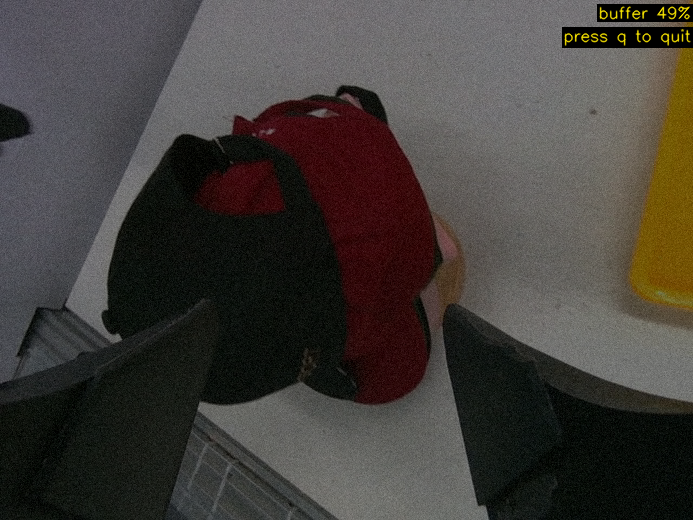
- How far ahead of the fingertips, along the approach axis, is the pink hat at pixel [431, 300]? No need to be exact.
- 5 inches
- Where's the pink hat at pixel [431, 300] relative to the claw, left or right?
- right
